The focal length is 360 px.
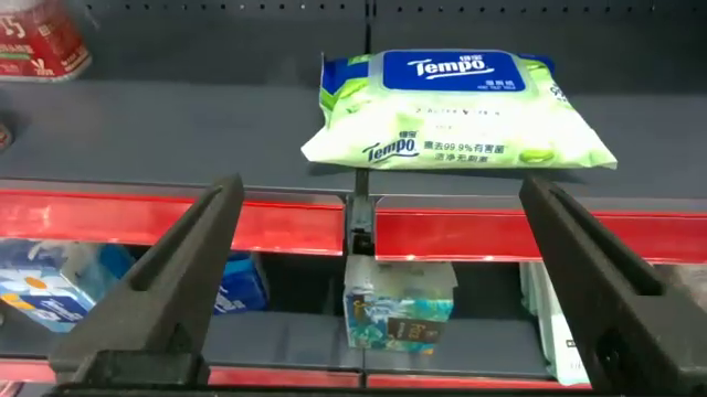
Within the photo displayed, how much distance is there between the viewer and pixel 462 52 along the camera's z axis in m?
0.271

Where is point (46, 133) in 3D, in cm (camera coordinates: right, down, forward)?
(-25.7, -5.4, 30.1)

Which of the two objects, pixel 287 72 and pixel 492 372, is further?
pixel 492 372

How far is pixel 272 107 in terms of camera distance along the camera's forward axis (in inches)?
12.66

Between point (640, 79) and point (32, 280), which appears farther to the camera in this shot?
point (32, 280)

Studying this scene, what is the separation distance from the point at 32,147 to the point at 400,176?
0.975ft

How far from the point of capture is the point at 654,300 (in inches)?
2.83

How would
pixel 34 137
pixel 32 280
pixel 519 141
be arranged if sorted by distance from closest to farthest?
1. pixel 519 141
2. pixel 34 137
3. pixel 32 280

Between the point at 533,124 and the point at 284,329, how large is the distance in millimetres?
526

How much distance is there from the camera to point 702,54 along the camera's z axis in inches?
14.50

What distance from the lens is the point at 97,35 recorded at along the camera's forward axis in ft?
1.364

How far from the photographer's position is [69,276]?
46.6 centimetres

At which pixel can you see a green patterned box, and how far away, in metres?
(400, 311), 0.456 metres

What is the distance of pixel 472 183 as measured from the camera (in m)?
0.258

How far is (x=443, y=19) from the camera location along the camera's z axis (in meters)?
0.431

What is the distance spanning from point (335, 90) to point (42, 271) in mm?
450

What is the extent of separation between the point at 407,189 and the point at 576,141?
11.3 centimetres

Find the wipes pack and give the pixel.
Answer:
[458, 105]

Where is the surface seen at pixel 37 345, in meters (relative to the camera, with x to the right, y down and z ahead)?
(-0.540, 0.256, 0.613)
